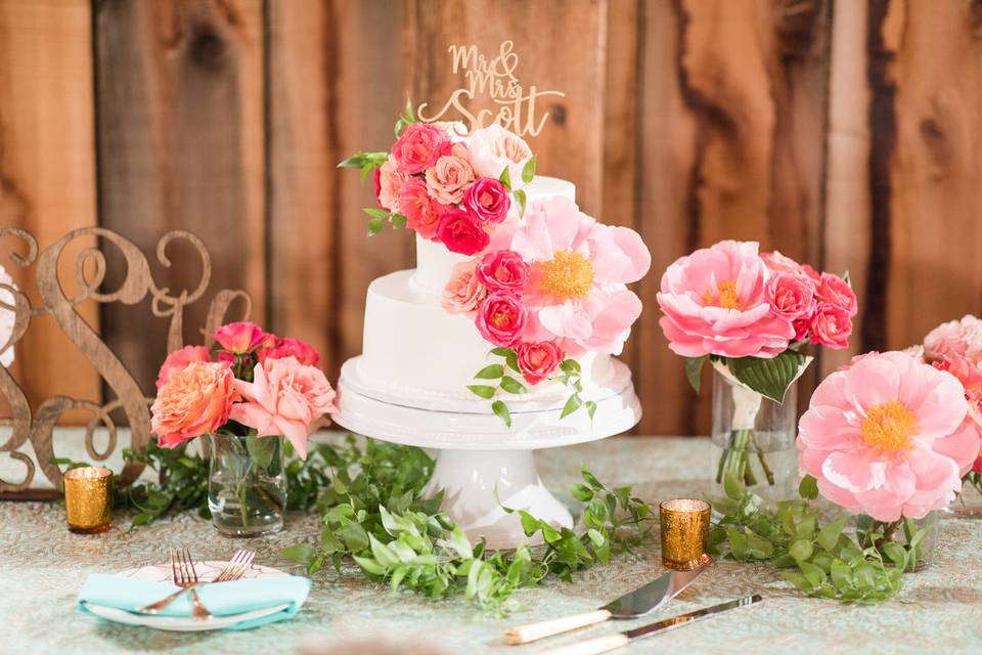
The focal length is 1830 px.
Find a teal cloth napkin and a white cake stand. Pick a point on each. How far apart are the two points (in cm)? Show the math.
Teal cloth napkin: pixel (208, 596), depth ~ 181.3 cm
White cake stand: pixel (484, 446), depth ~ 192.3 cm
Gap across the image ~ 30.7 cm
Depth gap = 192.3 - 181.3 = 11.0 cm
Straight-line distance = sqrt(gap across the image**2 + depth gap**2) = sqrt(30.7**2 + 11.0**2) = 32.6 cm
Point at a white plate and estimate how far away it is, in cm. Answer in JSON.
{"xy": [181, 620], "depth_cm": 178.1}
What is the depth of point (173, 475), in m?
2.155
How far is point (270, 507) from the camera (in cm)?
206.6
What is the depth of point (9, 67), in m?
2.399
